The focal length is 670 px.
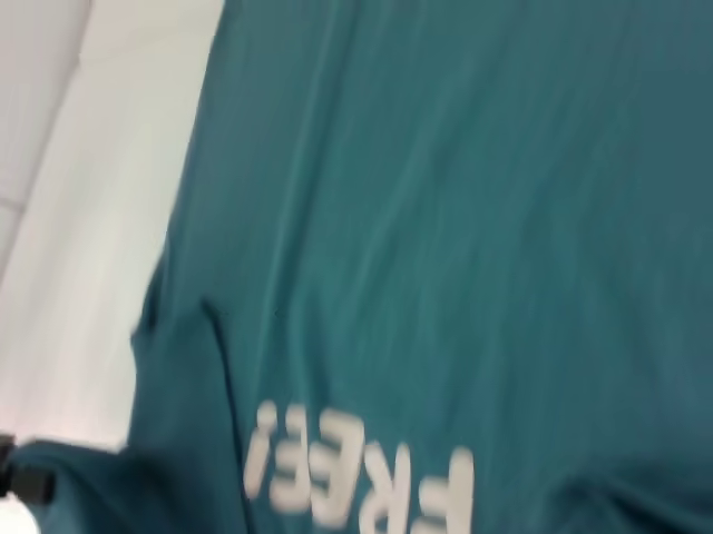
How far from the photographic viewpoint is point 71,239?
715mm

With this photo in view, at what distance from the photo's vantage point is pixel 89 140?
75.6cm

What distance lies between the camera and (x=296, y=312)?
43.1 centimetres

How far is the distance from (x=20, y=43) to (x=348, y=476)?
72.6cm

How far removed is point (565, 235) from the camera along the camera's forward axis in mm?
320

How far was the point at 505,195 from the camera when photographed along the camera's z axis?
351 mm

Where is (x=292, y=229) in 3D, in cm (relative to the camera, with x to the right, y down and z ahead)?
(-4.8, -2.7, 45.9)

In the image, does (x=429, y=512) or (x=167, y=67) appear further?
(x=167, y=67)

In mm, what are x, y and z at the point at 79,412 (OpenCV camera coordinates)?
(-249, 126, 599)

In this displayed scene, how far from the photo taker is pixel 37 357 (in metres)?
0.689

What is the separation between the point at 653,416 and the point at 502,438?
6.8 centimetres

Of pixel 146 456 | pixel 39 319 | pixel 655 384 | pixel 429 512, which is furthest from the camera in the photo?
pixel 39 319

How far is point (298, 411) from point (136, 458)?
0.129 meters

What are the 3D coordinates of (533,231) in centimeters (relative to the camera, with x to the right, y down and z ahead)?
(8.4, -1.9, 33.3)

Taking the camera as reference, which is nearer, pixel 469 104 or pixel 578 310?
pixel 578 310

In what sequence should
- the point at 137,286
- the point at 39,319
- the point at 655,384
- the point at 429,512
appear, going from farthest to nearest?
the point at 39,319 → the point at 137,286 → the point at 429,512 → the point at 655,384

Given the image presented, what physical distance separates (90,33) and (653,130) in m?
0.747

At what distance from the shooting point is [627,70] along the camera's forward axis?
1.072 feet

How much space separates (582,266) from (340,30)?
0.904 feet

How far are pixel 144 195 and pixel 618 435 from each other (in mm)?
489

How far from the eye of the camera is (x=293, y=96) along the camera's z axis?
0.509 metres

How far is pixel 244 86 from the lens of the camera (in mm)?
562

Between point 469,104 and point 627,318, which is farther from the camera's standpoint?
point 469,104
